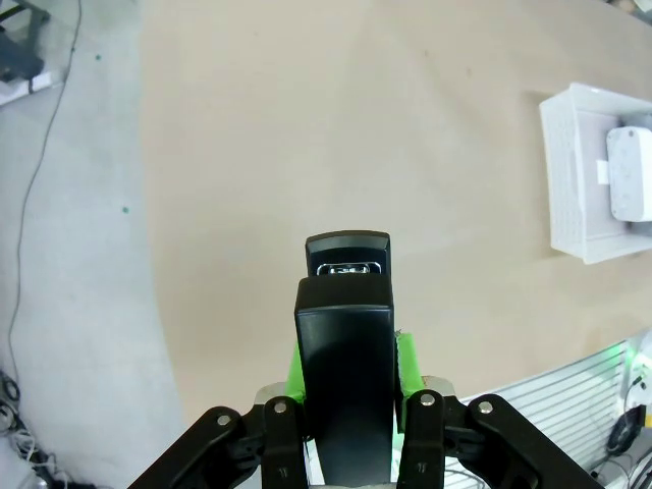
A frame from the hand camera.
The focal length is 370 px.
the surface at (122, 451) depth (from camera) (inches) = 44.0
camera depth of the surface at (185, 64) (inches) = 12.9
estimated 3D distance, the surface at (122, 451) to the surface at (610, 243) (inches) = 61.9
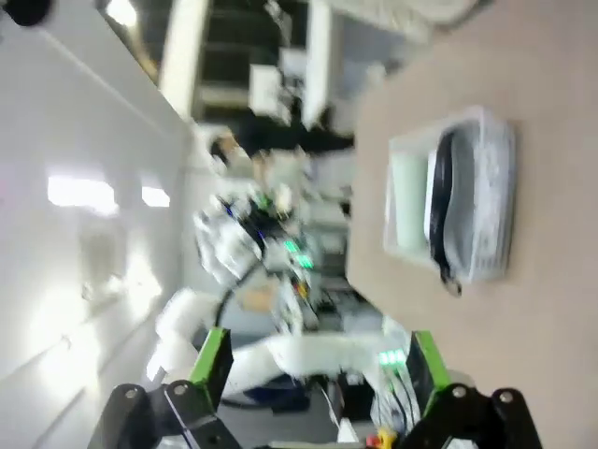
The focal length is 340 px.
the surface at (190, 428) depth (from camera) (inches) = 3.1
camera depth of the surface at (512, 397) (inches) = 3.1
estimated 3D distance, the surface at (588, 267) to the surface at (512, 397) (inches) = 10.0
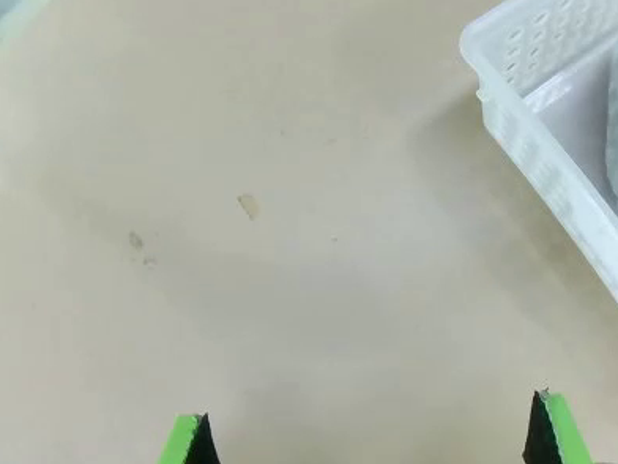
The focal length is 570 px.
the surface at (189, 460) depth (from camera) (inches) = 4.7
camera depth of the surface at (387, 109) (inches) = 10.1
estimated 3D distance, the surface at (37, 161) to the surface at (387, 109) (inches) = 7.5
